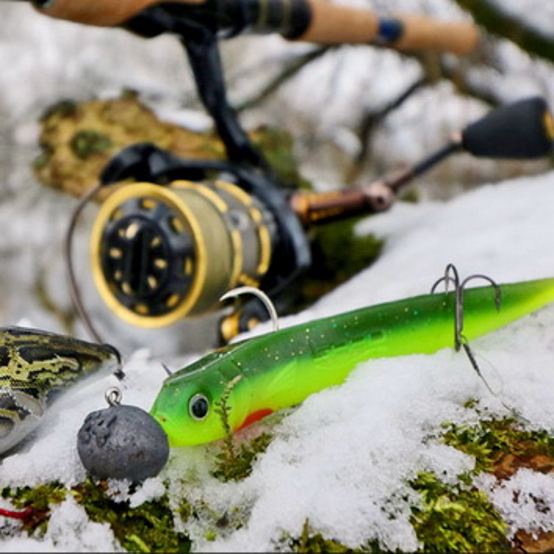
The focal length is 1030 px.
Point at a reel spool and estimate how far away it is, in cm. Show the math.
Pixel: (177, 248)
Edge pixels: (93, 271), (274, 223)
Span in pixels = √((274 − 93)² + (271 − 223)²) = 187 px
Actual span ≈ 5.1 cm
Depth = focal length × actual span / span in pixels = 1030 × 5.1 / 187 = 28.1 cm
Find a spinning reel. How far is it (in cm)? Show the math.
Pixel: (240, 202)
Edge pixels: (89, 249), (545, 108)
Span in pixels = √((545 − 89)² + (249 − 108)²) = 477 px
Actual span ≈ 13.6 cm
Depth = focal length × actual span / span in pixels = 1030 × 13.6 / 477 = 29.4 cm
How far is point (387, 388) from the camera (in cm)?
19.4
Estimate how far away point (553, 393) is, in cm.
19.8
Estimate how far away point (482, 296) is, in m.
0.21
